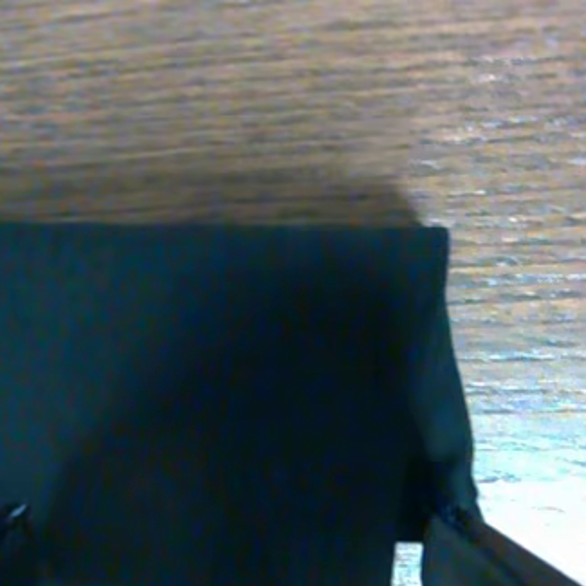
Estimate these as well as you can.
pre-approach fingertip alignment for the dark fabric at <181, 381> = Left by 1 cm, then up by 2 cm.
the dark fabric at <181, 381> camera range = 10 cm.
